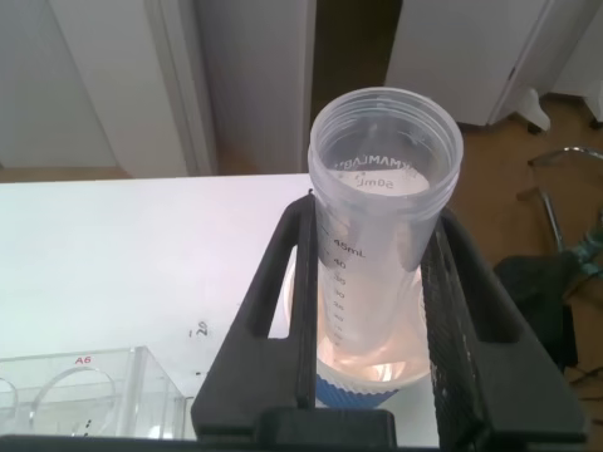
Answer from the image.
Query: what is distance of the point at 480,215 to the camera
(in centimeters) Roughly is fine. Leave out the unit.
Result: 123
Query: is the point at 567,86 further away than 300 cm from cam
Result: Nope.
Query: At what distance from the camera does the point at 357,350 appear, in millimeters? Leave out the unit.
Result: 157
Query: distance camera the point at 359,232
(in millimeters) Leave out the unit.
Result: 101
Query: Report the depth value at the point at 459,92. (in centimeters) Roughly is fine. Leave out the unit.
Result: 133
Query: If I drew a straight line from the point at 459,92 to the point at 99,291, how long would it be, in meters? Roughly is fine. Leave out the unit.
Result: 1.34
